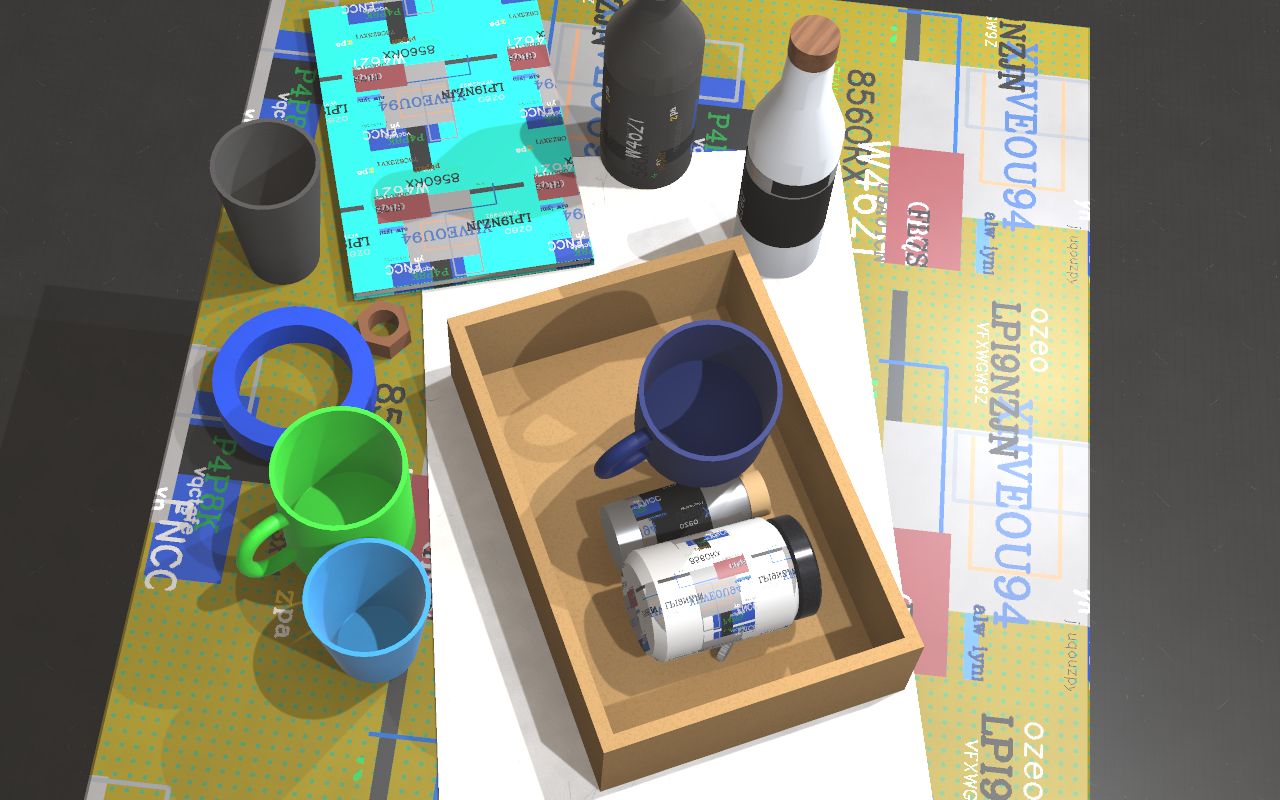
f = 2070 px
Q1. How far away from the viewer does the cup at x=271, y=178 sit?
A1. approx. 5 ft

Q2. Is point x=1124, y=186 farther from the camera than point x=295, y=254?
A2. yes

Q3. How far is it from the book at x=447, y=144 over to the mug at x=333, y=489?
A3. approx. 1 ft

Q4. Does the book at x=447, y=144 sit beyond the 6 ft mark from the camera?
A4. no

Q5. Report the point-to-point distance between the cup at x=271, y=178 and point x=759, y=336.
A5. approx. 1 ft

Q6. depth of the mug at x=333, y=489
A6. approx. 4 ft

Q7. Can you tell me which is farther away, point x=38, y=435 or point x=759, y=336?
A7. point x=38, y=435

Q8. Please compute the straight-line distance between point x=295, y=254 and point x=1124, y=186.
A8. approx. 4 ft

